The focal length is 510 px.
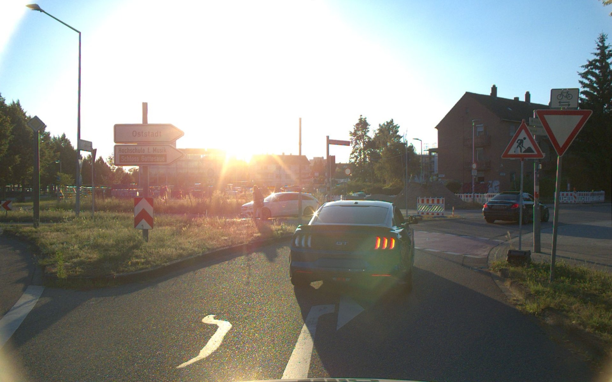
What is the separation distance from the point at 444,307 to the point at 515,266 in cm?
375

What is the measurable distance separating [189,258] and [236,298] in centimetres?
347

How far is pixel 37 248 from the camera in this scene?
45.1ft

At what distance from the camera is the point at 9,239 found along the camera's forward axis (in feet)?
55.5

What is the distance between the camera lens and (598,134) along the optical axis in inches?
2390

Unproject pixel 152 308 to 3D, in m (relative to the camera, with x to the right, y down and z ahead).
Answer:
(-2.18, 1.59, 7.08)

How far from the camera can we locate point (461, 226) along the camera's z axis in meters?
23.5

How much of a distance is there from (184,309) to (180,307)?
9 centimetres

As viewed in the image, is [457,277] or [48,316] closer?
[48,316]

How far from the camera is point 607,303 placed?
273 inches

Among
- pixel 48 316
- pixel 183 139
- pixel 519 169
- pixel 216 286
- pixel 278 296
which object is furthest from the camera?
pixel 519 169

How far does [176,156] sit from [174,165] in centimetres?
22

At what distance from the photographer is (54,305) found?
7.25 m

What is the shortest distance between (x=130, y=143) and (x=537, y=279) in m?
9.58

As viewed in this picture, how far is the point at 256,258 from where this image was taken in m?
12.4

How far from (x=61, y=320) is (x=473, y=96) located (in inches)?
2558

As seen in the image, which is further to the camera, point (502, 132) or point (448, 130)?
point (448, 130)

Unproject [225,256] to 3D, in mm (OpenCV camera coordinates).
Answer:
(-2011, 1542, 12066)

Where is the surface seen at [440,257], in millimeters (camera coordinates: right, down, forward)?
(3177, 1636, 12673)

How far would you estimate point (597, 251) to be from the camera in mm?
13710

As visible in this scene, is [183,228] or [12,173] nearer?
[183,228]

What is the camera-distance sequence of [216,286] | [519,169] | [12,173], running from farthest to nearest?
[519,169] → [12,173] → [216,286]

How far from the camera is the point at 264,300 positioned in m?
7.64
